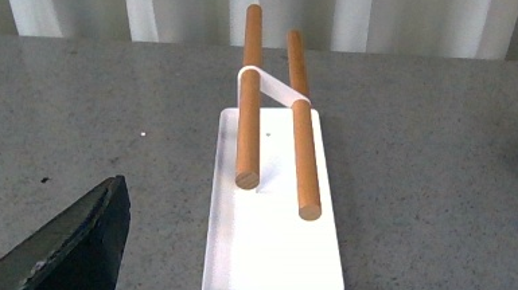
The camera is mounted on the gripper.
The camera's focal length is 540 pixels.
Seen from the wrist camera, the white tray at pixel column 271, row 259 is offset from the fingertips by 0.026 m to the left.
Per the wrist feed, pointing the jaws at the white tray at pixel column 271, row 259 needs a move down.
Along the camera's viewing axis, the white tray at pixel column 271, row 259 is 0.422 m out.
